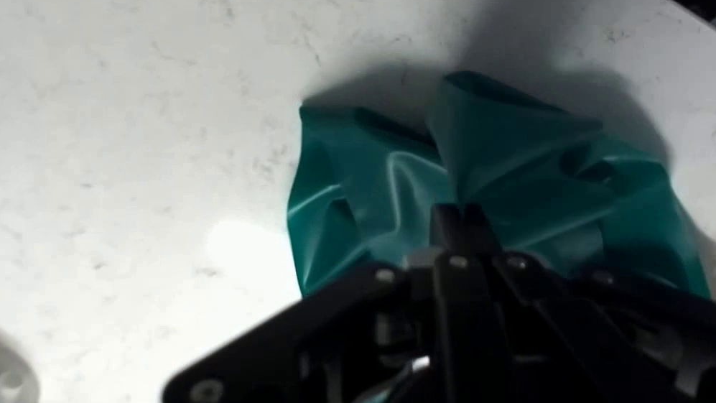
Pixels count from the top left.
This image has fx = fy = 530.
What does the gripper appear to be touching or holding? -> It appears to be touching or holding a crumpled sheet of shiny, flexible material in a teal color.
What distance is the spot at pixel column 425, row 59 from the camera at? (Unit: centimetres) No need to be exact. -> 27
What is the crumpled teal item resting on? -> The crumpled teal item is resting on a pale surface.
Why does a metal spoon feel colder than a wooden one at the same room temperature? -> Metal conducts heat away from your hand faster than wood does.
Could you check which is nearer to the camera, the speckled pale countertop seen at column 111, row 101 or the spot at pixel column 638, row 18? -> spot at pixel column 638, row 18
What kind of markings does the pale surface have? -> Faint greyish specks and streaks
